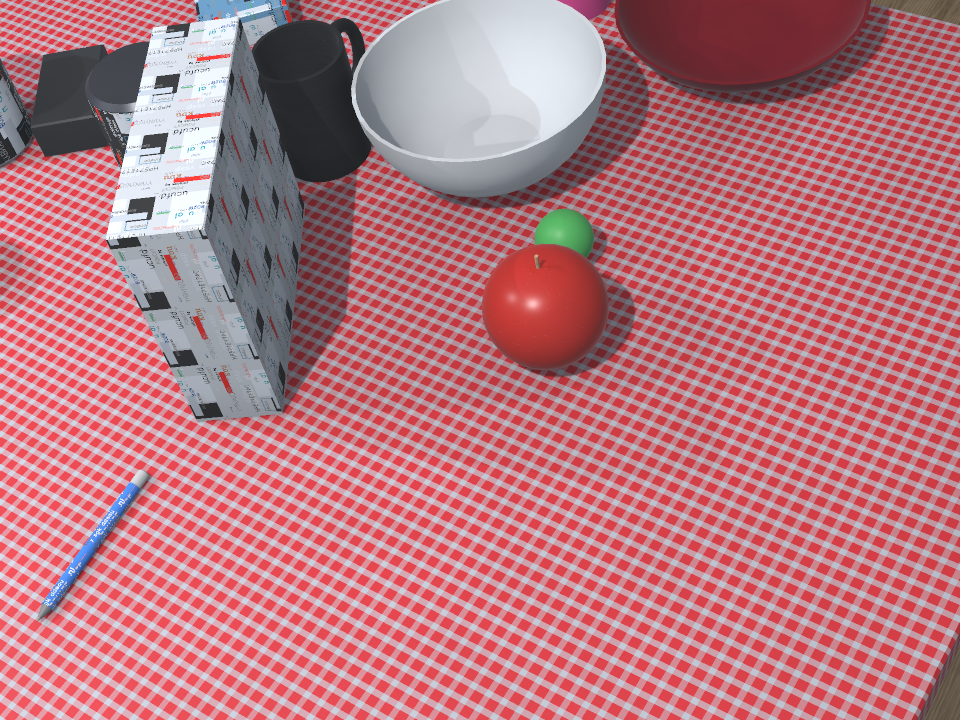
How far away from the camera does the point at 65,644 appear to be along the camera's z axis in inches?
34.15

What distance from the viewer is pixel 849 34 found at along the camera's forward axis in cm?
105.8

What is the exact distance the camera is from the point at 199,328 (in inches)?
34.87

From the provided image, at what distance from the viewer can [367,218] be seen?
1.054 meters

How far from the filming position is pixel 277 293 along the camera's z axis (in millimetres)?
967

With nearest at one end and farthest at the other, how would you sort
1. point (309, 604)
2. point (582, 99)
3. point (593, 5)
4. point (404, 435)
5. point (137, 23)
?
point (309, 604)
point (404, 435)
point (582, 99)
point (593, 5)
point (137, 23)

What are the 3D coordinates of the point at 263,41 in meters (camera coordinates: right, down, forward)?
(-0.154, -0.227, 1.049)

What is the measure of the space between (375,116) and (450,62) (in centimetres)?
8.4

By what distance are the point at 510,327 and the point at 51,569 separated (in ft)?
1.045

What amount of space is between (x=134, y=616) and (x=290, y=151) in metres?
0.368

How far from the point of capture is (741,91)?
1040mm

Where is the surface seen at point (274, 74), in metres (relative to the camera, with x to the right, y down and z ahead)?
(-0.150, -0.208, 1.072)

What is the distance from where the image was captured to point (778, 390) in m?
0.904

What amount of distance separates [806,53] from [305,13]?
0.412 metres

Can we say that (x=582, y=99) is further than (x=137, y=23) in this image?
No

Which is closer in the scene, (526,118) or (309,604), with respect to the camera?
(309,604)

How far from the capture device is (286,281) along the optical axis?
0.994 m
